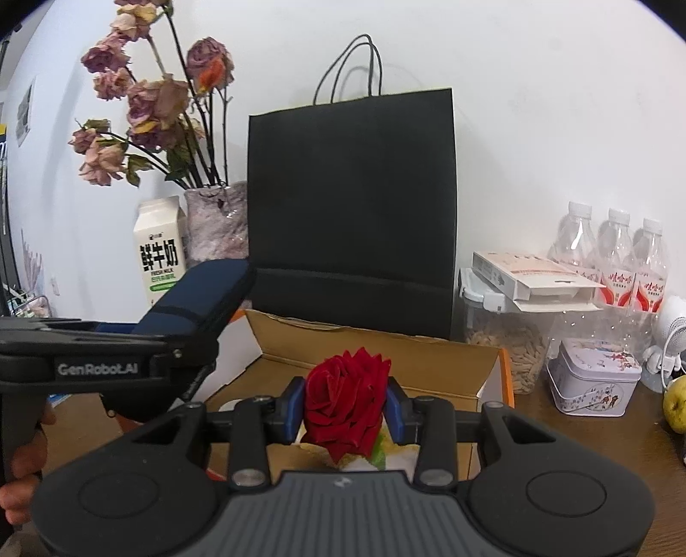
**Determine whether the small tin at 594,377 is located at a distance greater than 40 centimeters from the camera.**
no

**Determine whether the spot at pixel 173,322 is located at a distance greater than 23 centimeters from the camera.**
no

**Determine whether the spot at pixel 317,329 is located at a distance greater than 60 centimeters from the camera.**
no

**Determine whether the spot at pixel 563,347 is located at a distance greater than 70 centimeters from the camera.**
no

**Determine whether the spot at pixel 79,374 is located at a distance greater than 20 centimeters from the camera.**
no

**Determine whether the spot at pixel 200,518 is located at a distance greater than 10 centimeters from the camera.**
no

